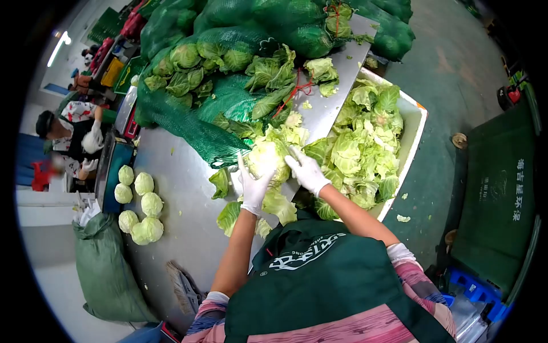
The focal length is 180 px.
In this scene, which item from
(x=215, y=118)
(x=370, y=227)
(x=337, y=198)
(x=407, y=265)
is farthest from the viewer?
(x=215, y=118)

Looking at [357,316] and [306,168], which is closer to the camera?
[357,316]

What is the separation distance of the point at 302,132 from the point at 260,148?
0.559 ft

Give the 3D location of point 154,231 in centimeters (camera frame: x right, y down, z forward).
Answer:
(-57.2, 25.9, 60.8)

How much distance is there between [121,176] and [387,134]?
1.43m

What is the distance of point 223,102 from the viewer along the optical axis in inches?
25.31

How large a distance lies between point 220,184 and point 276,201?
0.20m

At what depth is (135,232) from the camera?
23.69 inches

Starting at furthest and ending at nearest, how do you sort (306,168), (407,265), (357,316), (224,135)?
(224,135) → (306,168) → (407,265) → (357,316)

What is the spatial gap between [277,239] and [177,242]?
1.789 feet

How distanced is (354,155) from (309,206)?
0.25 m

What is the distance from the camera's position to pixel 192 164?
0.67 m

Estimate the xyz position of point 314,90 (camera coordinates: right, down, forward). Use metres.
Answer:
(0.121, -0.304, 0.572)

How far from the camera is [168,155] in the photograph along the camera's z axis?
71.3 cm

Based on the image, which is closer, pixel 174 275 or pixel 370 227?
pixel 370 227

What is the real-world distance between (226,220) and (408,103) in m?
0.94

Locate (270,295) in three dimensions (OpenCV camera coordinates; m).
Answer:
(-0.015, 0.157, 0.189)

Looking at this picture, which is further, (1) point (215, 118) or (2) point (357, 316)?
(1) point (215, 118)

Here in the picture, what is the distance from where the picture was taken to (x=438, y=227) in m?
1.06

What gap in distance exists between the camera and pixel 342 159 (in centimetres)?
61.3

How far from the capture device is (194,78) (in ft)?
1.98

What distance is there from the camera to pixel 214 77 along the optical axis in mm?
684

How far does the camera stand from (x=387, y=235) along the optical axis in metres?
0.30
